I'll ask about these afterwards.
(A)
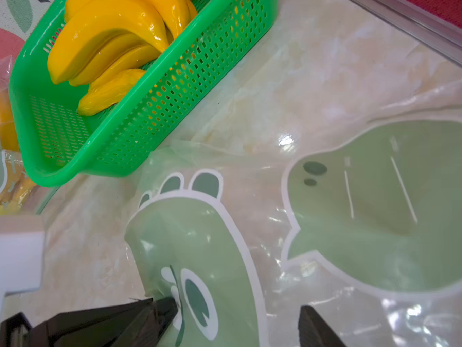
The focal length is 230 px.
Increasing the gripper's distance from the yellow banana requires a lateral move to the right.
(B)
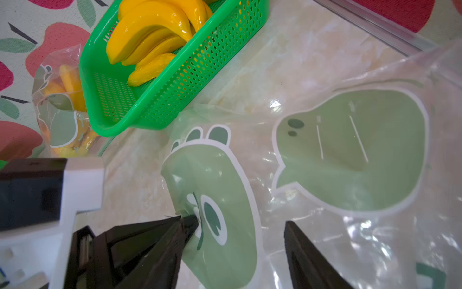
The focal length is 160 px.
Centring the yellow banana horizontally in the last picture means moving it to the right.
